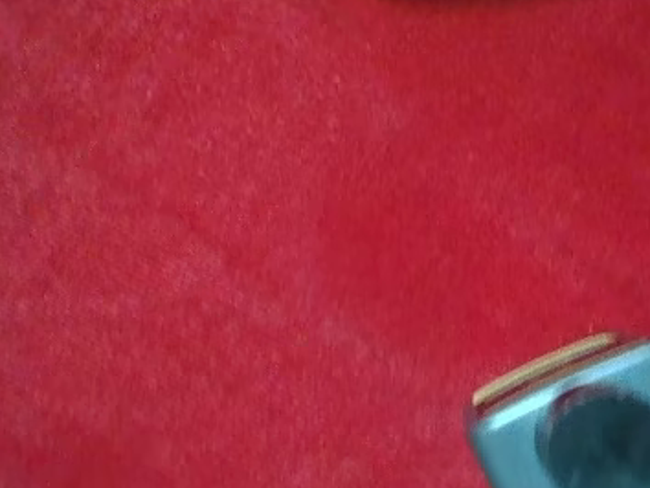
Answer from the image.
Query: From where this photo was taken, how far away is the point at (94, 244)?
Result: 41.7 cm.
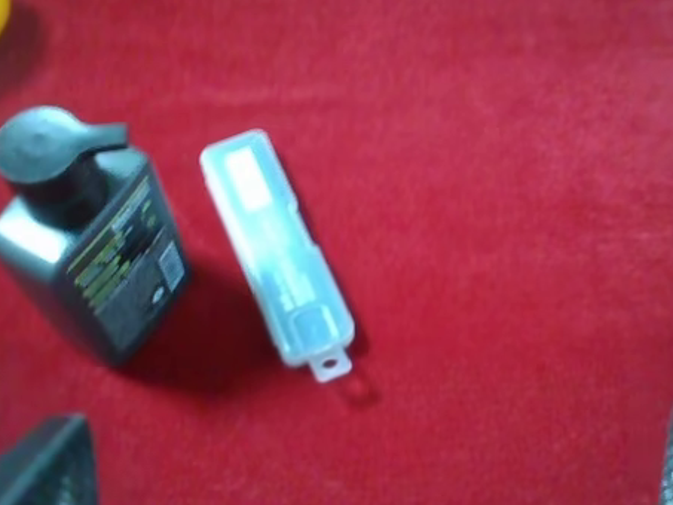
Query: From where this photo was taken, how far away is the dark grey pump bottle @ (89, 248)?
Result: 35.1 cm.
